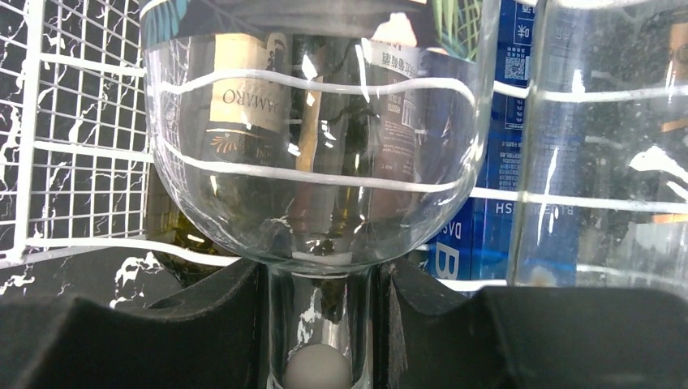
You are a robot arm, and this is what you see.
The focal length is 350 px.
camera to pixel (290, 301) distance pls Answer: Around 3.7 inches
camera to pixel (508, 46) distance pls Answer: Around 6.4 inches
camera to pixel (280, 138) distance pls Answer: Around 2.7 inches
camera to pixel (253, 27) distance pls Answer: Around 2.5 inches
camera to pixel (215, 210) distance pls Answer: Around 3.0 inches
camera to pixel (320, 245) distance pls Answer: Around 3.1 inches
